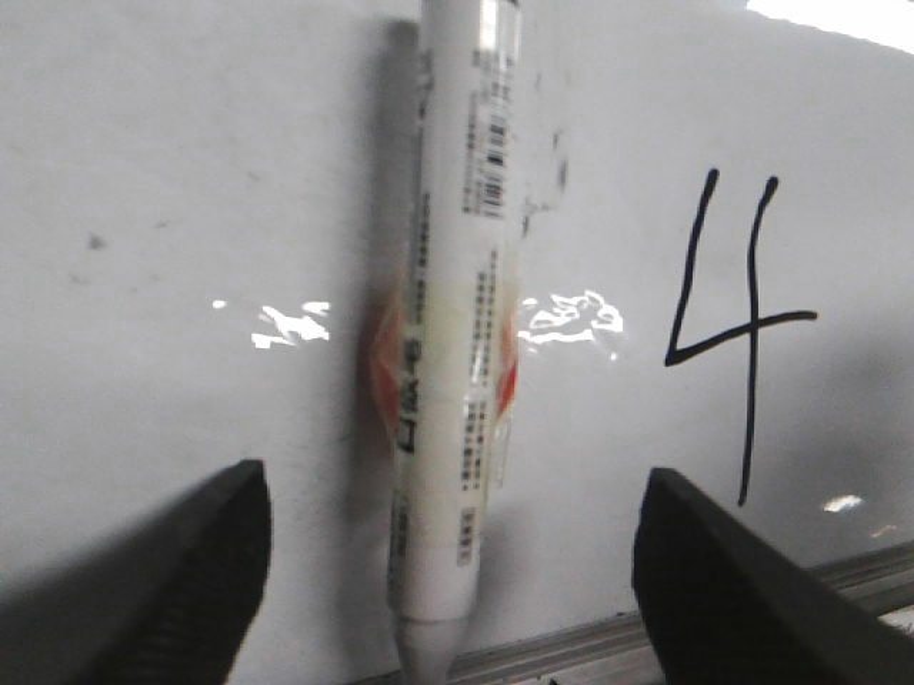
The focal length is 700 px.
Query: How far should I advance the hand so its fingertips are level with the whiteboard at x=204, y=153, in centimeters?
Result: 1.9 cm
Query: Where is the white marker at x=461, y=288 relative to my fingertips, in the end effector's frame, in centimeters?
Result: right 0.1 cm, then up 3.6 cm, then forward 1.0 cm
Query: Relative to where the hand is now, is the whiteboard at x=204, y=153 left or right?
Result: left
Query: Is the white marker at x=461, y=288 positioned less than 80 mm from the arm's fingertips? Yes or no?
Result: yes
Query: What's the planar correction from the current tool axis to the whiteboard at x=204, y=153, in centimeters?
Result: left 4.0 cm, then up 5.6 cm
